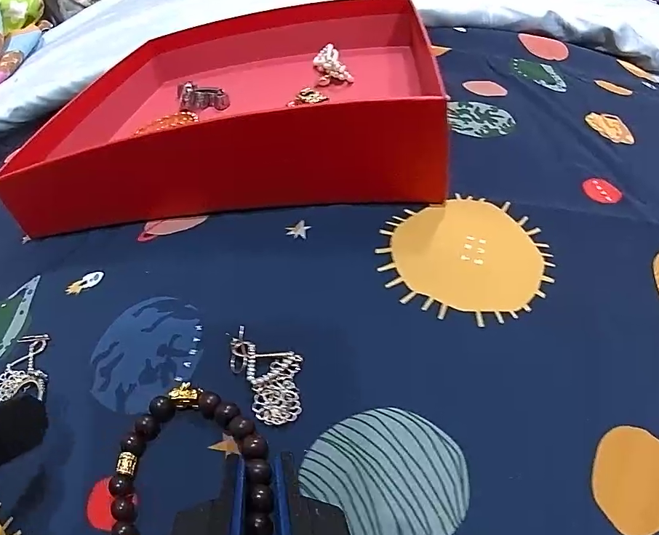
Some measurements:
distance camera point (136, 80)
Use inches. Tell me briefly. The depth is 13.9 inches.
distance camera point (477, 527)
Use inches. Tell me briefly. The depth is 4.0 inches.
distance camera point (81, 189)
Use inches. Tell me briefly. The depth is 8.1 inches.
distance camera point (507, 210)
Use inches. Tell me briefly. The depth is 7.4 inches.
